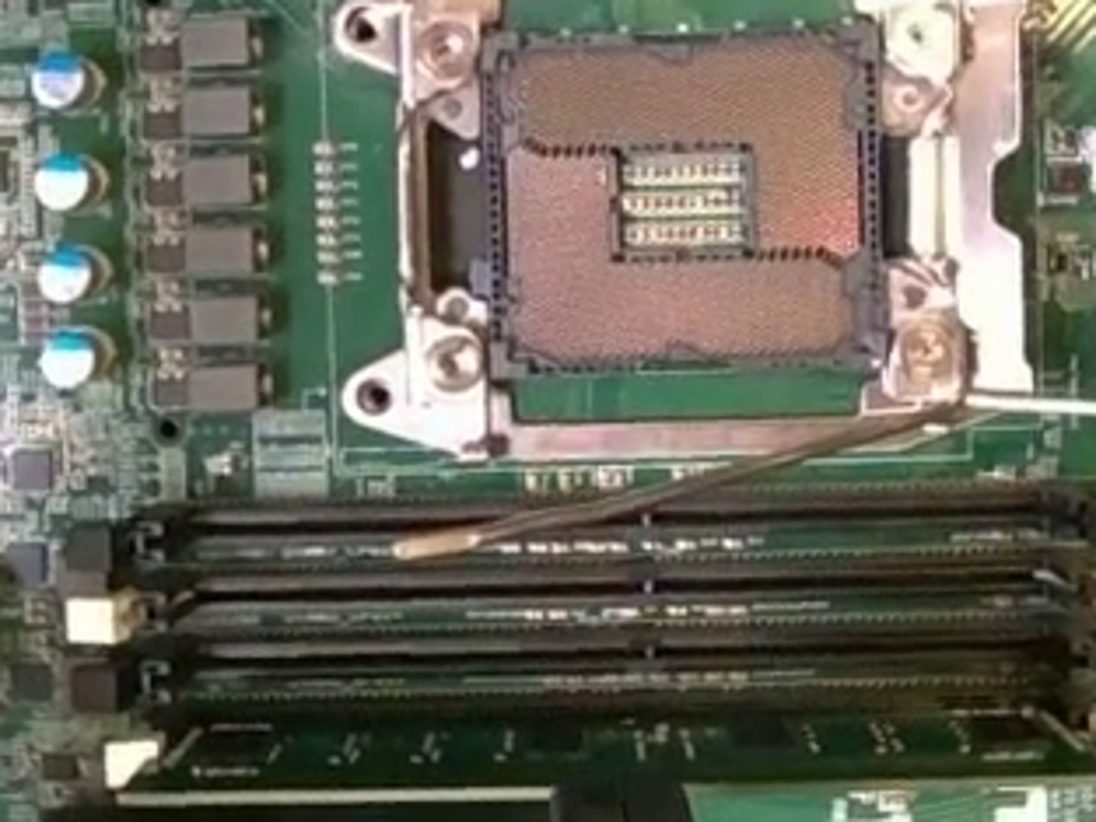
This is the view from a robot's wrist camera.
Input: Does the bare CPU socket at (681, 194) have a width larger than 3 cm? (yes/no)
Output: Yes
Input: Please compute the straight-line distance between the bare CPU socket at (681, 194) and the ram at (632, 750). Reply in plain English.
Output: Somewhere around 8.1 cm.
